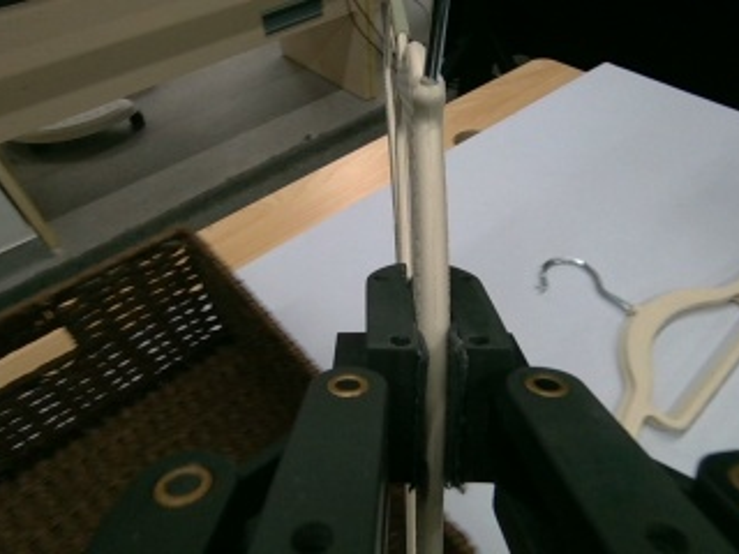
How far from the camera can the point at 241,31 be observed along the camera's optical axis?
55.49 inches

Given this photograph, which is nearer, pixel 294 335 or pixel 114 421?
pixel 114 421

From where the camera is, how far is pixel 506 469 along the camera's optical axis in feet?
0.247

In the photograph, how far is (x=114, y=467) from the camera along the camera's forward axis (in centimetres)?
33.0

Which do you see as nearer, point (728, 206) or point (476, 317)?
point (476, 317)

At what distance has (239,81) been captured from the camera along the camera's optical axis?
6.515 ft

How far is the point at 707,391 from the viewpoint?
34.5 centimetres

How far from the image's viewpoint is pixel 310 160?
1613 mm

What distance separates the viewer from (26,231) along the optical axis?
129.9 centimetres

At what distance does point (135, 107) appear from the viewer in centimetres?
173.7

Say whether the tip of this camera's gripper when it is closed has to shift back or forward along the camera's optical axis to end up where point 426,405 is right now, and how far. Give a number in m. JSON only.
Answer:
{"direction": "back", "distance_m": 0.027}

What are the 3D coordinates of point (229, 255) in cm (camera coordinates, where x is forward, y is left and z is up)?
(49.6, 13.8, 2.2)

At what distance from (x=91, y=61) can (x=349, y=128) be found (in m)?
0.796

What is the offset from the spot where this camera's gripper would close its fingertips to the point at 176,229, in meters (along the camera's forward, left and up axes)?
(0.204, 0.132, 0.038)

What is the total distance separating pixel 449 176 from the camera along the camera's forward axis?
0.534 m

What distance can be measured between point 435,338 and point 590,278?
0.387 meters

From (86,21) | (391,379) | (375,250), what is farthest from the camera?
(86,21)

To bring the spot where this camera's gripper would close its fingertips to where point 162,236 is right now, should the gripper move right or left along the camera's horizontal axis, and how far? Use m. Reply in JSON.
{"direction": "left", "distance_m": 0.140}

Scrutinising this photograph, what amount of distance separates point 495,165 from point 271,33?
1181 mm

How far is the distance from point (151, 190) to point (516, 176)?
1320 mm

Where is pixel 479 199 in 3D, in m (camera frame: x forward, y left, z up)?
(0.507, -0.111, 0.078)

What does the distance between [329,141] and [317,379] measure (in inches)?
66.03

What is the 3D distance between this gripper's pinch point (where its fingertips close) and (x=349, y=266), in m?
0.342

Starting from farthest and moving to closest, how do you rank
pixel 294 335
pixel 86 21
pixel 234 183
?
pixel 234 183 → pixel 86 21 → pixel 294 335

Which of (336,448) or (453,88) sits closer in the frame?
(336,448)

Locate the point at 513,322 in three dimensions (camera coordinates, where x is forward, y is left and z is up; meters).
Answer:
(0.403, -0.116, -0.036)

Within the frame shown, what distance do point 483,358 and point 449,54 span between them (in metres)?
1.647
